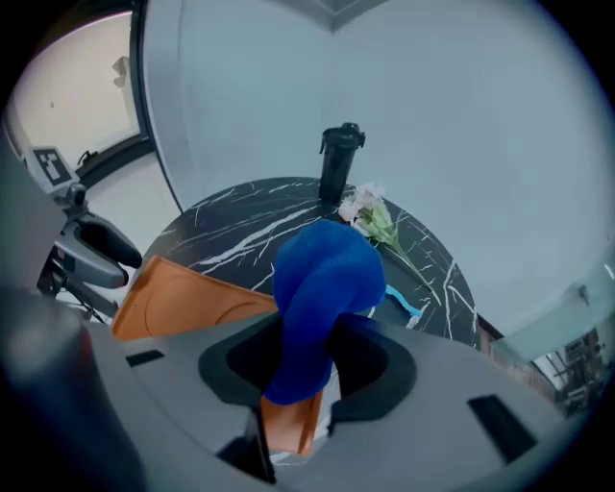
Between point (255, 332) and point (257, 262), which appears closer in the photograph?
point (255, 332)

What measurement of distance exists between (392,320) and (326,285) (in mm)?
212

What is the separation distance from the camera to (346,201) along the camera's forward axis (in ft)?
1.098

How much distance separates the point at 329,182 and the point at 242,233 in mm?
261

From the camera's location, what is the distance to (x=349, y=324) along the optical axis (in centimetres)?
7.1

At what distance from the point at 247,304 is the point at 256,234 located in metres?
0.188

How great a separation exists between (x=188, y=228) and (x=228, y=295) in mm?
270

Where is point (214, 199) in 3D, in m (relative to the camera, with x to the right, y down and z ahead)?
(-0.276, -0.132, 0.379)

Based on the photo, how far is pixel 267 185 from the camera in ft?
1.490

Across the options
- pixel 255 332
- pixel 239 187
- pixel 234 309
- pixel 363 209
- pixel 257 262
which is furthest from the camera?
pixel 239 187

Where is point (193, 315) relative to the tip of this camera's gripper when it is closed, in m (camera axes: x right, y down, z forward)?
(-0.113, 0.023, 0.014)

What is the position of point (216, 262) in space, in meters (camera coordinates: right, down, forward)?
(-0.169, 0.036, 0.244)

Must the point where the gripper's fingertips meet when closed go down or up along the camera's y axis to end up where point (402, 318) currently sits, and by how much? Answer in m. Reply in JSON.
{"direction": "down", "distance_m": 0.075}

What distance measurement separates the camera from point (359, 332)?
0.063 metres

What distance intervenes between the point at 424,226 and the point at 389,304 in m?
0.347

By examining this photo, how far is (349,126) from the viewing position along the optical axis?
27.9 centimetres

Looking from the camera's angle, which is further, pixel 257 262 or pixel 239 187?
pixel 239 187

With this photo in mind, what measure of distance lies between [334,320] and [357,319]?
1.4 centimetres

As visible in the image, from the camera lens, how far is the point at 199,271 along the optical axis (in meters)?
0.227

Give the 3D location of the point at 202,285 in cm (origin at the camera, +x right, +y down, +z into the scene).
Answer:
(-12.1, 4.9, 14.2)

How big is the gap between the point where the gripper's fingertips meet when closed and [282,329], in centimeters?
2.5

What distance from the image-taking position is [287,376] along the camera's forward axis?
0.278 feet

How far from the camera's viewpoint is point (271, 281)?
234 mm

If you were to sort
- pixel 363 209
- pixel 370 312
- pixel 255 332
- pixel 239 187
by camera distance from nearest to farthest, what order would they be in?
1. pixel 255 332
2. pixel 370 312
3. pixel 363 209
4. pixel 239 187

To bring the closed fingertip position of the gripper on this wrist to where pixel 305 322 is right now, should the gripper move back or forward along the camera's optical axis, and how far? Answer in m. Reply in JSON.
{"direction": "back", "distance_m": 0.030}

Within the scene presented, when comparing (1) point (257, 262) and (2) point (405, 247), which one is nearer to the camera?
(1) point (257, 262)

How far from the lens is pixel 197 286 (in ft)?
0.463
